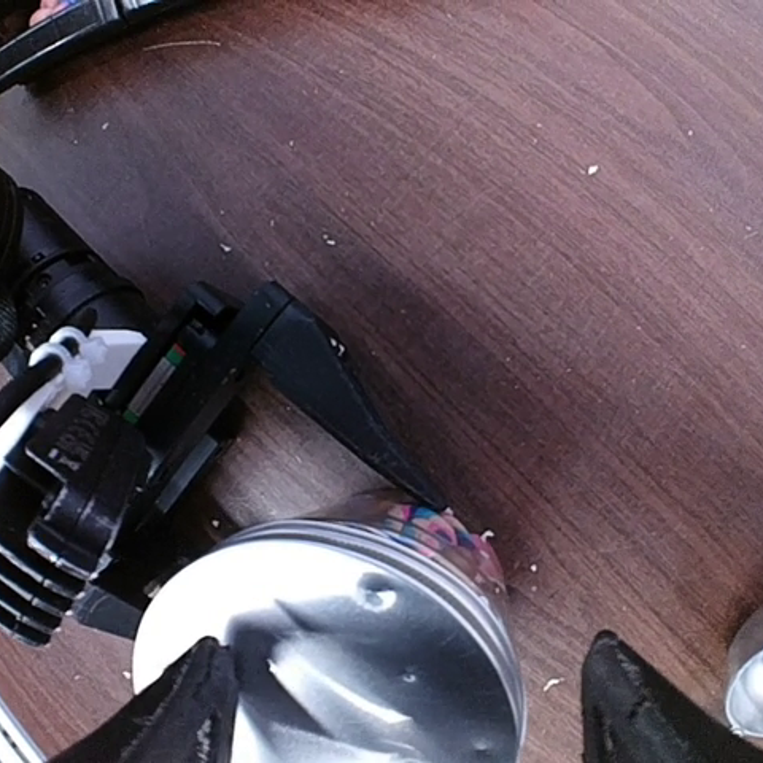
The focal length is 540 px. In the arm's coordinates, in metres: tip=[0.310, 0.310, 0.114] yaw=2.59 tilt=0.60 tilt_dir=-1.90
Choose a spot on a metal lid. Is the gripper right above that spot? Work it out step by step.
Metal lid: at (374, 663)
Spot straight below the gripper: (410, 657)
Gap right in the image ≈ -0.008 m
Gap up in the image ≈ -0.001 m
Image right, in the arm's axes = (cos(yaw), sin(yaw)) = (cos(2.59), sin(2.59)) = (-0.852, 0.524)
Image up, in the arm's axes = (-sin(yaw), cos(yaw)) = (-0.524, -0.852)
Move = gap right · image right + gap up · image up = -0.008 · (-0.852, 0.524) + (-0.001) · (-0.524, -0.852) = (0.007, -0.003) m
Goal = tip + move = (0.310, 0.310) + (0.007, -0.003) = (0.317, 0.307) m
Distance to move = √(0.007² + (-0.003)²) = 0.008 m
Lined up (within 0.02 m)? 0.008 < 0.02, so yes
